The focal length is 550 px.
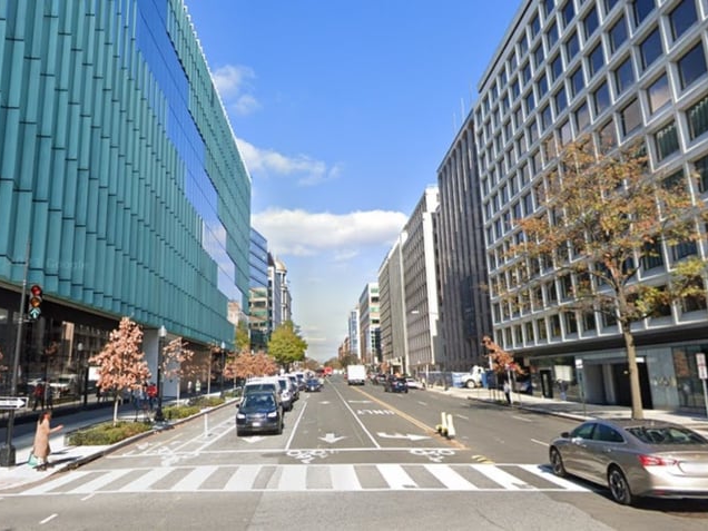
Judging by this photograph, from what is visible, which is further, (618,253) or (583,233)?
(583,233)

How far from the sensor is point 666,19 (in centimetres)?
3220

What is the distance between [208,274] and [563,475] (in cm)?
5392

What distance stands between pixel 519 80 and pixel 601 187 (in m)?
32.7

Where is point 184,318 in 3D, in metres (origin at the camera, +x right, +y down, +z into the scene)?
(-15.78, 4.97, 51.19)

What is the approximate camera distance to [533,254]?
2868cm

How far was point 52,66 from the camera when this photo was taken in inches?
1011

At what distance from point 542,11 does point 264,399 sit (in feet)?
141

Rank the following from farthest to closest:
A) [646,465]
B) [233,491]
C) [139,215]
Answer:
[139,215] > [233,491] > [646,465]

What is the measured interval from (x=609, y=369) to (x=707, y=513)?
3329cm

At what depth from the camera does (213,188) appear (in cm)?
6447

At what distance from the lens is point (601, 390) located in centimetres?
4207

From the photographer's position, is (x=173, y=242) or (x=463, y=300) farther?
(x=463, y=300)

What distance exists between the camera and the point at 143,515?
10140 mm

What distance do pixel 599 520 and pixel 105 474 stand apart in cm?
1247

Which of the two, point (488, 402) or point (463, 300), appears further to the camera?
point (463, 300)

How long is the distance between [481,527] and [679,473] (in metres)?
3.89

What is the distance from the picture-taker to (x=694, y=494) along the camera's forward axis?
978 cm

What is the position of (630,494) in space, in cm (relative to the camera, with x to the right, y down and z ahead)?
(519, 431, 1036)

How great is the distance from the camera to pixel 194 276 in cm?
5572

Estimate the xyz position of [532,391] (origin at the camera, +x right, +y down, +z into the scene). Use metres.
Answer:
(17.63, 12.42, 54.44)

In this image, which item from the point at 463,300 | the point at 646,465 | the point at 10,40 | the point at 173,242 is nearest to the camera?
the point at 646,465

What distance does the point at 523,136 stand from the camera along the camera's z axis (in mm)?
54380
